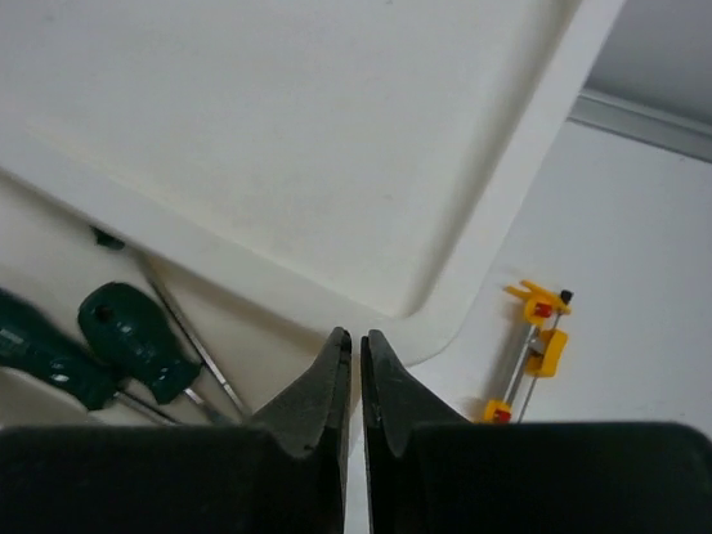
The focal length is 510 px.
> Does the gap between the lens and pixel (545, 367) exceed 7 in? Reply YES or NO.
YES.
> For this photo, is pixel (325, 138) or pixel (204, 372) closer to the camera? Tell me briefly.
pixel (325, 138)
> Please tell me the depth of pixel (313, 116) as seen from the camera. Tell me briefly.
8.6 in.
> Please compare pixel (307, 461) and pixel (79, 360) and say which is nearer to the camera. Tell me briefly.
Pixel (307, 461), by the look of it.
